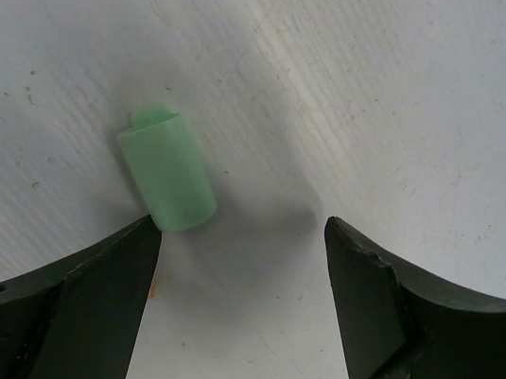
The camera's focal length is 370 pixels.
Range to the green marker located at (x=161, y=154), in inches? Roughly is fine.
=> The range from the camera to the green marker located at (x=161, y=154) is 5 in.
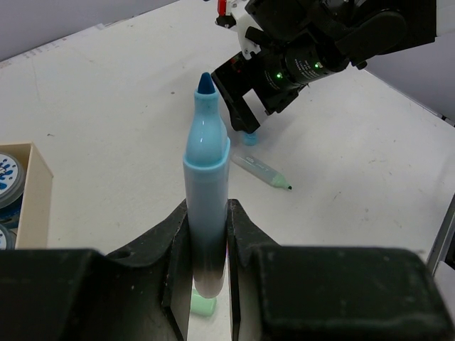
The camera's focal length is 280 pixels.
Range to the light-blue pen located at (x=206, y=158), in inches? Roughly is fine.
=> The range from the camera to the light-blue pen located at (x=206, y=158) is 3 in.
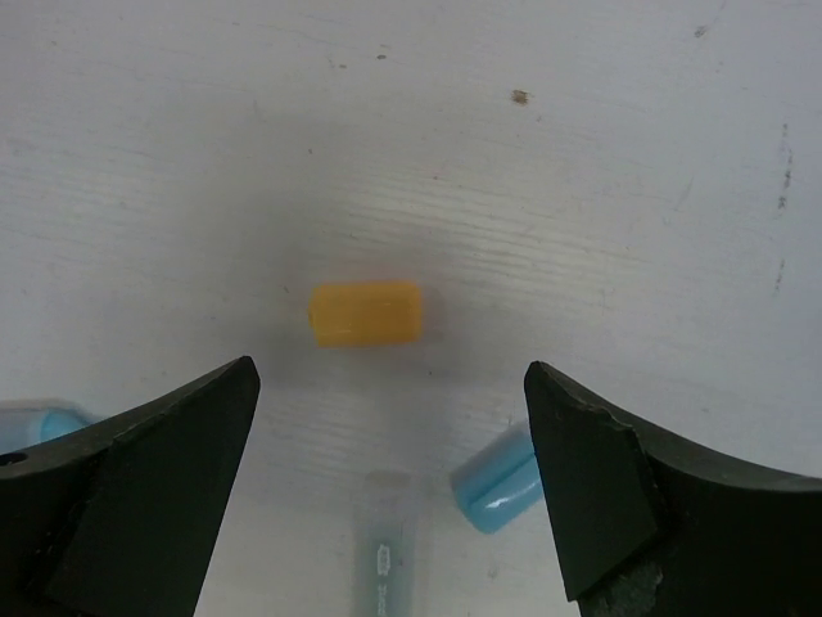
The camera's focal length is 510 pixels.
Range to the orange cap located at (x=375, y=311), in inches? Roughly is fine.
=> The range from the camera to the orange cap located at (x=375, y=311) is 7 in.
